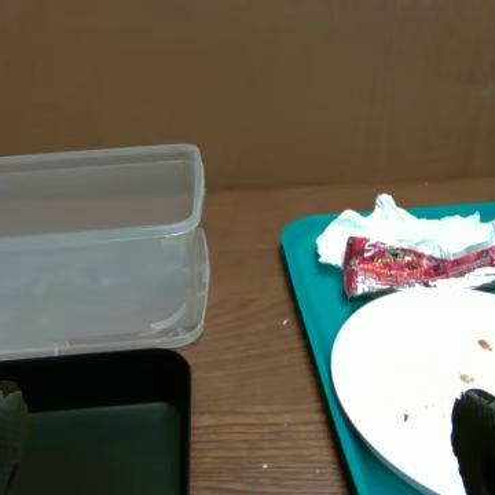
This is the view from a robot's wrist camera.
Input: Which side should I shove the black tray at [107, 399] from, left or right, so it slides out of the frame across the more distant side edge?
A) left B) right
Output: A)
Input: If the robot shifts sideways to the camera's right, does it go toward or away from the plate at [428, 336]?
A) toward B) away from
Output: A)
